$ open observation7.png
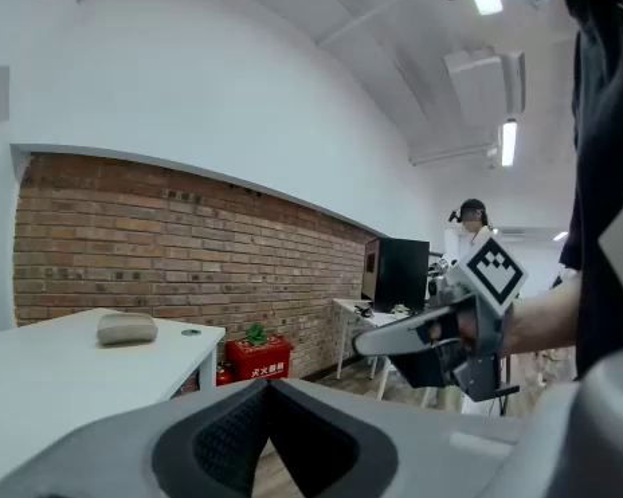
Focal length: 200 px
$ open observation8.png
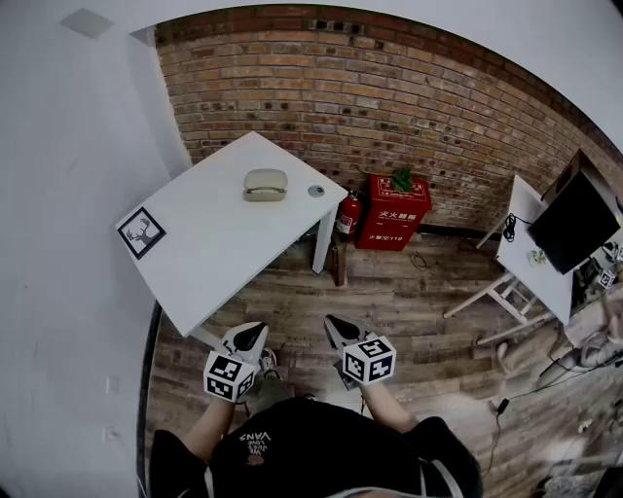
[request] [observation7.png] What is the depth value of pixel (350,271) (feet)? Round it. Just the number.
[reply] 6
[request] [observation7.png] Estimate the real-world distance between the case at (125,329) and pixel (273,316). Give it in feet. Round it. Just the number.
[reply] 3
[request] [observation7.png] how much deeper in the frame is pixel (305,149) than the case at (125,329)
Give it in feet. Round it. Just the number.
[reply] 3
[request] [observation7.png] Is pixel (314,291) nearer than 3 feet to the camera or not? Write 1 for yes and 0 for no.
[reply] 0
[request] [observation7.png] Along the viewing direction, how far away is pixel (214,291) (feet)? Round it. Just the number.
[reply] 3
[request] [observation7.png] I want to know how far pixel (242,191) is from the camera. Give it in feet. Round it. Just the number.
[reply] 4
